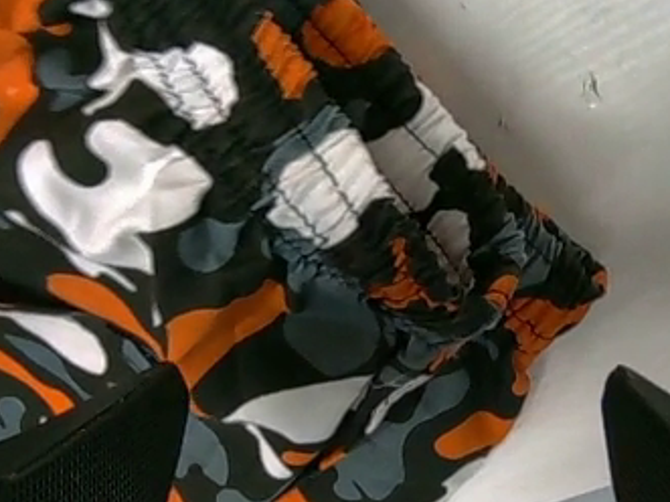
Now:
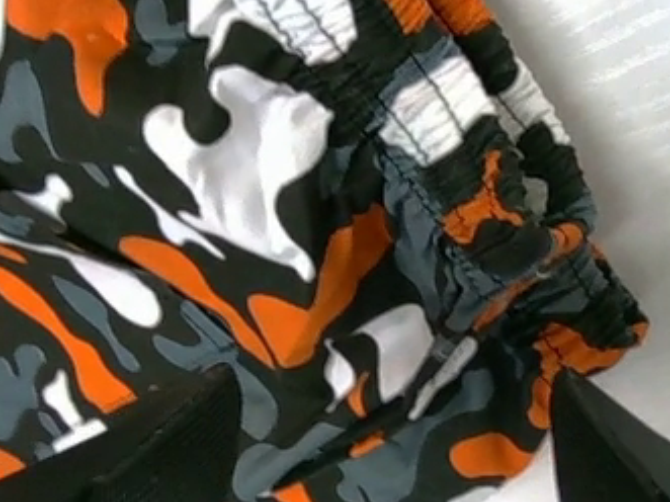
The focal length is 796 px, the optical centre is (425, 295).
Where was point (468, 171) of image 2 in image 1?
moved
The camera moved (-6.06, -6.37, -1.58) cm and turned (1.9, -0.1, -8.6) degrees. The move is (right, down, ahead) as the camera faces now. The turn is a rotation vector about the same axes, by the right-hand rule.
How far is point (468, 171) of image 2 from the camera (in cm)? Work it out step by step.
Match in image 1: it moved, so can't triangulate
Depth ≈ 15.2 cm
